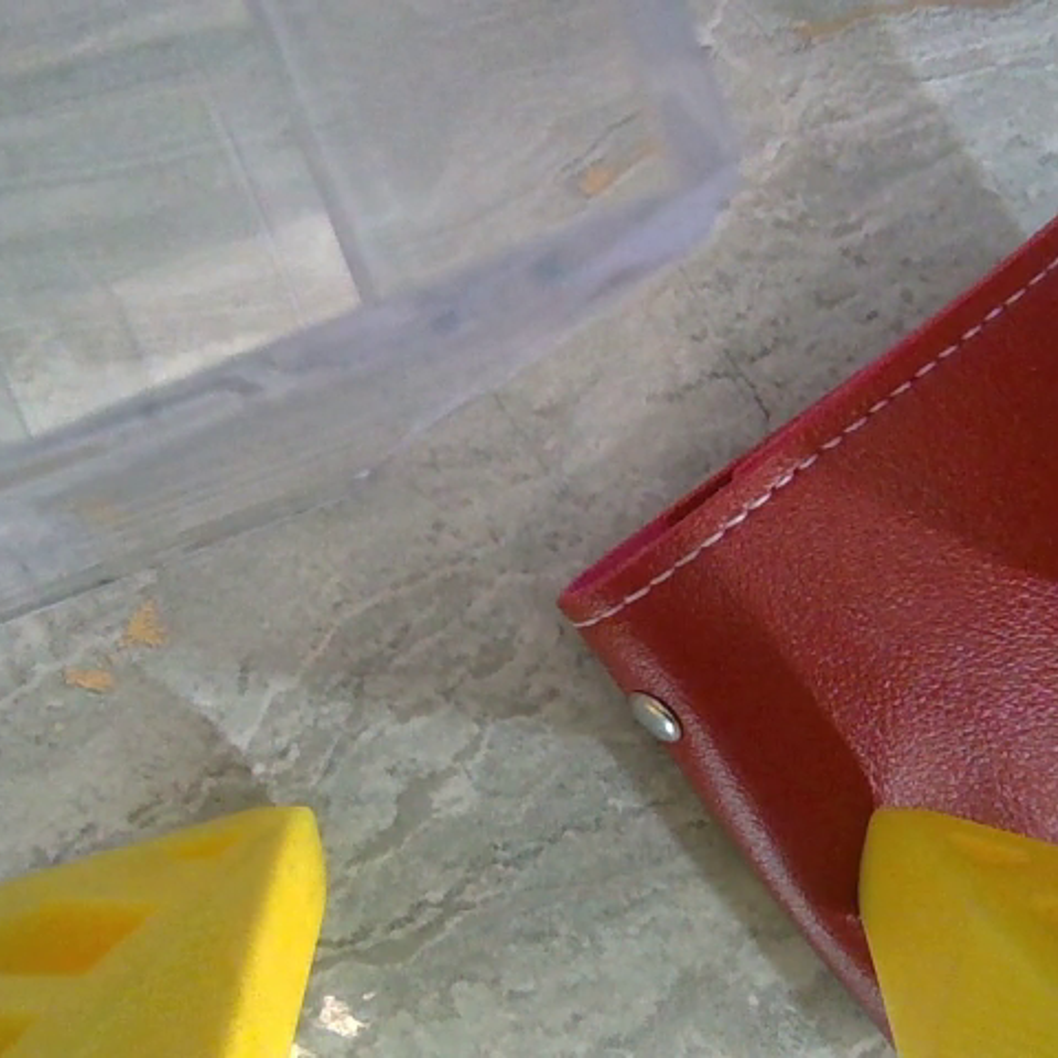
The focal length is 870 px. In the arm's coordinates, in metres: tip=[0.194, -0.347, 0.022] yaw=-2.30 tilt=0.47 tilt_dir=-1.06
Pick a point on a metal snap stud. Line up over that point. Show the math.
Metal snap stud: at (655, 715)
Spot straight below the gripper: (580, 830)
Offset right in the image ≈ 0.006 m
Offset up in the image ≈ 0.016 m
Image right, in the arm's axes = (cos(yaw), sin(yaw)) = (cos(-2.30), sin(-2.30)) = (-0.666, -0.746)
Image up, in the arm's axes = (-sin(yaw), cos(yaw)) = (0.746, -0.666)
Move = offset right * image right + offset up * image up = 0.006 * (-0.666, -0.746) + 0.016 * (0.746, -0.666) = (0.008, -0.015) m
Target = tip + move = (0.194, -0.347) + (0.008, -0.015) = (0.202, -0.362) m
Length of the move = sqrt(0.008^2 + (-0.015)^2) = 0.017 m
Lined up before moving (within 0.02 m)? 0.017 < 0.02, so yes
